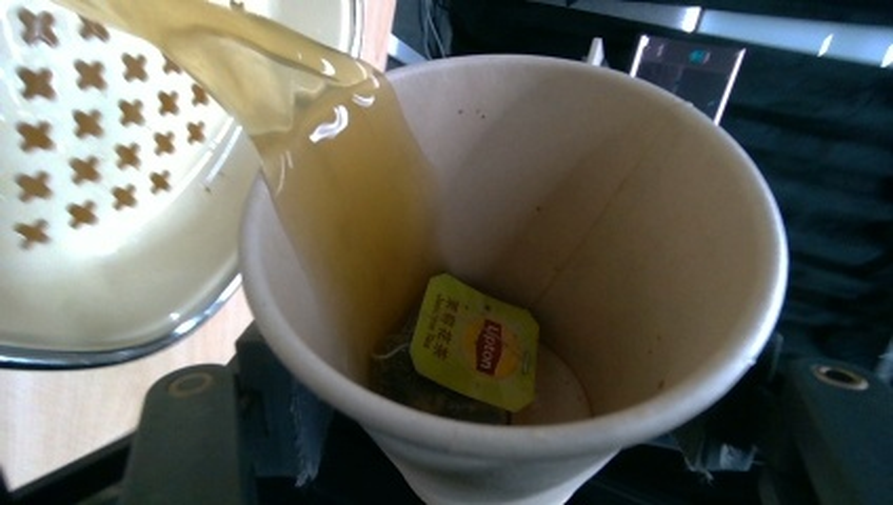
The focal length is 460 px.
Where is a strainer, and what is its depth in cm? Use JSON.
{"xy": [129, 163], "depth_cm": 12.2}
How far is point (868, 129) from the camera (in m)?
1.610
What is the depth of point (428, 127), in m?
0.094
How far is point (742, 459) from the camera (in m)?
0.075
